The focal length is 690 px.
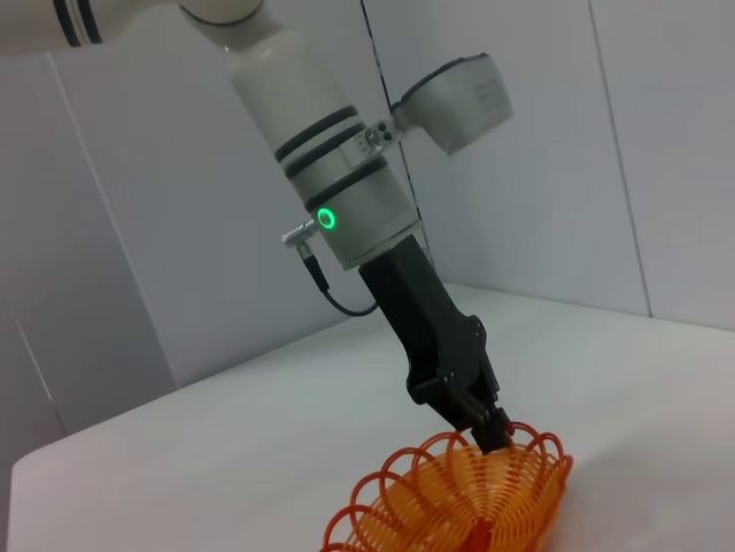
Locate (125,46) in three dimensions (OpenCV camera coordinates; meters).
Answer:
(-0.306, -0.283, 0.861)

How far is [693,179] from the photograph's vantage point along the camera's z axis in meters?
0.589

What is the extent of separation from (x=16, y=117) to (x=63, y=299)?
319mm

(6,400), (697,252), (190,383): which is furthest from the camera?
(6,400)

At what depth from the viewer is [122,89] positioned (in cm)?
86.5

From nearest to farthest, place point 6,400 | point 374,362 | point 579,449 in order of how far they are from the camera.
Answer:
point 579,449, point 374,362, point 6,400

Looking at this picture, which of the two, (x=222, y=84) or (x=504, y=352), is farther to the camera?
(x=222, y=84)

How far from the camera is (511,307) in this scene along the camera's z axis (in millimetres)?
866

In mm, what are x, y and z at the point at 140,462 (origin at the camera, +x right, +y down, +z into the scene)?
(-242, 191, 723)

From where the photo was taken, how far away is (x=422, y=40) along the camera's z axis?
879 mm

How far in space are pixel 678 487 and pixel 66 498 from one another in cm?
55.7

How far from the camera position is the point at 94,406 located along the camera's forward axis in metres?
1.294

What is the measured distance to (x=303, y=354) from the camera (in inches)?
36.12

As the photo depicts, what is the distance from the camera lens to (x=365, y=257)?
41.3cm

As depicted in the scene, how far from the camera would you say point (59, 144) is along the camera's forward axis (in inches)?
47.79

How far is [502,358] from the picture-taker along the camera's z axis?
71.6cm

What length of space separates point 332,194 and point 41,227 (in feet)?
3.237

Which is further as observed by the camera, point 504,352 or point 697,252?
point 504,352

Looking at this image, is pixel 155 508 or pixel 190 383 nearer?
pixel 155 508

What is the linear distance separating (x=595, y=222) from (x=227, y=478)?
17.18 inches

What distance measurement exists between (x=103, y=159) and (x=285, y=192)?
9.17 inches

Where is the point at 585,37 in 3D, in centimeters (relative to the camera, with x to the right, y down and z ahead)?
(19.1, -21.8, 63.8)

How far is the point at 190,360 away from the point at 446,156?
43.6cm
